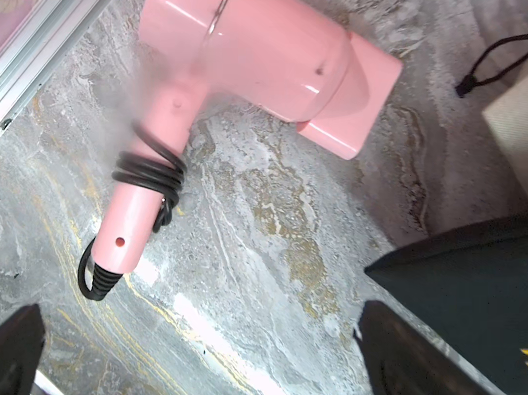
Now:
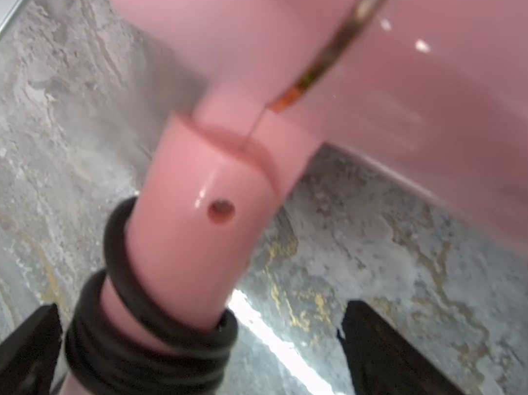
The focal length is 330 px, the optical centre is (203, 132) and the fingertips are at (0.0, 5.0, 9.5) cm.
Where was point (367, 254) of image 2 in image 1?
[247, 148]
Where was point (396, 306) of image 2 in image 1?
[262, 172]
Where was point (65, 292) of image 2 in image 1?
[97, 186]
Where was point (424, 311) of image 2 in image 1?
[274, 173]
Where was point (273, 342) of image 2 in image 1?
[207, 199]
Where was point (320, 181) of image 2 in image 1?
[223, 115]
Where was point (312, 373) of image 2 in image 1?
[227, 213]
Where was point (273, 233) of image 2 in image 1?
[203, 142]
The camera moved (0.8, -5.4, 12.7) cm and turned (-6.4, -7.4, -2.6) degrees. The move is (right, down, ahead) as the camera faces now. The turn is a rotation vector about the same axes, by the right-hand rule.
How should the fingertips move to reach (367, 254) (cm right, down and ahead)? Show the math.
Match in image 1: (247, 148)
Lens distortion: small
Without the rotation = (247, 148) rotated by (6.4, 7.4, 2.6) degrees = (291, 114)
Disparity in y = 114 - 254 = -140 px
Pixels from centre = 114 - 132 = -18 px
Depth = (focal length * move down - pixels from centre * move ahead) / disparity = (330 * (-5.4) - (-18) * 12.7) / (-140) = (-1782 - (-228.6)) / (-140) = -1553.4 / (-140) = 11.1 cm
Right of the camera: about 5.6 cm
Down from the camera: about 3.9 cm
From the fingertips = (right, down, depth) - fingertips = (5.6, 3.9, 11.1) - (0.0, 5.0, 9.5) = (5.6, -1.1, 1.6) cm
Between the fingers? no
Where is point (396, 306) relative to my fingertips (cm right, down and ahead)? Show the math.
Match in image 1: (262, 172)
Lens distortion: small
Without the rotation = (262, 172) rotated by (6.4, 7.4, 2.6) degrees = (306, 139)
Disparity in y = 139 - 306 = -167 px
Pixels from centre = 139 - 132 = 7 px
Depth = (focal length * move down - pixels from centre * move ahead) / disparity = (330 * (-5.4) - 7 * 12.7) / (-167) = (-1782 - 88.9) / (-167) = -1870.9 / (-167) = 11.2 cm
Right of the camera: about 6.6 cm
Down from the camera: about 5.5 cm
From the fingertips = (right, down, depth) - fingertips = (6.6, 5.5, 11.2) - (0.0, 5.0, 9.5) = (6.6, 0.5, 1.7) cm
Between the fingers? no
